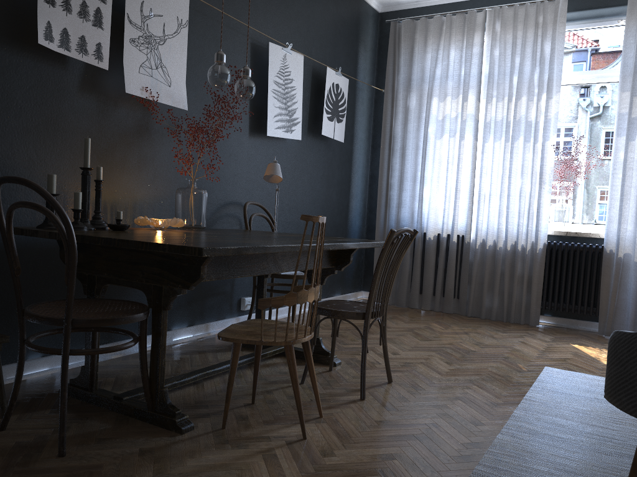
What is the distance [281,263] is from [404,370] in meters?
1.03

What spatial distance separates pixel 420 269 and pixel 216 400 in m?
3.22

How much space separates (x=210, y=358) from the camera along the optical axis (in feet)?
10.3

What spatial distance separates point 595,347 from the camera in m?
4.05

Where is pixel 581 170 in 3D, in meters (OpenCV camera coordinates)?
(2.35, -0.69, 4.92)

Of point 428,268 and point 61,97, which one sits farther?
point 428,268

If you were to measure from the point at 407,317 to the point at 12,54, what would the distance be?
11.5 ft

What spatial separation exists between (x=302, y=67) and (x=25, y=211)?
8.13ft

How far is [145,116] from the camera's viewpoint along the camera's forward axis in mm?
3126

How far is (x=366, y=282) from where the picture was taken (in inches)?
227

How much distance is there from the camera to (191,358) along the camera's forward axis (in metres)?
3.12

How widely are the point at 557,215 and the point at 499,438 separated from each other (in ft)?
10.2

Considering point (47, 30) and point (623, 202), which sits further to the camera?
point (623, 202)

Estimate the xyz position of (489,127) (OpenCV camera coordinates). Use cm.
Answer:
(152, -107, 490)

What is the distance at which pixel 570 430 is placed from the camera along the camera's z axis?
234cm

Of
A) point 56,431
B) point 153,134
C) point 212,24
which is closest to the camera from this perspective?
point 56,431

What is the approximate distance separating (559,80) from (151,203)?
3529 mm

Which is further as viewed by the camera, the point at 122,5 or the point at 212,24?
the point at 212,24

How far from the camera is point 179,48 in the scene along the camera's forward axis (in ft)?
10.4

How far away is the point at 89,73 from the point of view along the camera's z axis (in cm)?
279

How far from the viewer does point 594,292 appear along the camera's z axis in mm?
4568

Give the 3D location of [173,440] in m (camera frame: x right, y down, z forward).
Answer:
(-0.53, 0.71, 2.01)

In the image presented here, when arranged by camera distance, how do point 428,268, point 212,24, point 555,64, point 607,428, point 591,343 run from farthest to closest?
point 428,268, point 555,64, point 591,343, point 212,24, point 607,428
